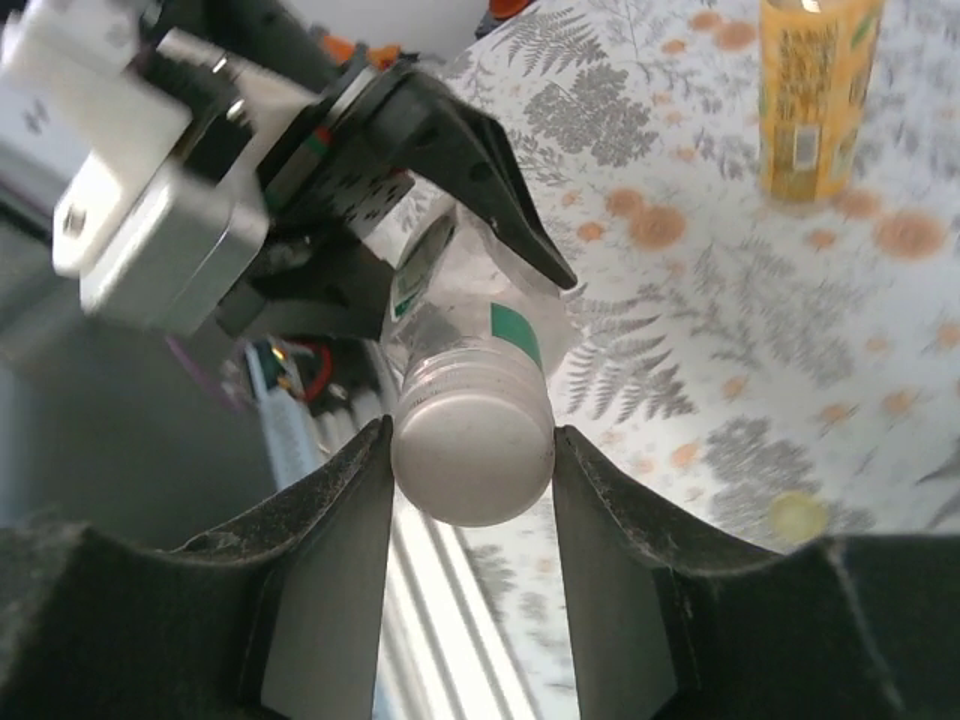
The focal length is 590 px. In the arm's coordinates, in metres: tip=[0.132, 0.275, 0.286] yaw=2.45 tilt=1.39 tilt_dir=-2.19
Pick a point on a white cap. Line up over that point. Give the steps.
White cap: at (470, 450)
Spot straight below the gripper: (476, 433)
Gap right in the image ≈ 0.003 m
Gap up in the image ≈ -0.009 m
Image right, in the arm's axes = (cos(yaw), sin(yaw)) = (cos(2.45), sin(2.45)) = (-0.770, 0.638)
Image up, in the arm's axes = (-sin(yaw), cos(yaw)) = (-0.638, -0.770)
Move = gap right × image right + gap up × image up = 0.003 × (-0.770, 0.638) + (-0.009) × (-0.638, -0.770) = (0.003, 0.009) m
Goal = tip + move = (0.132, 0.275) + (0.003, 0.009) = (0.135, 0.284) m
Distance to move = √(0.003² + 0.009²) = 0.009 m
Already lined up (within 0.02 m)? 0.009 < 0.02, so yes
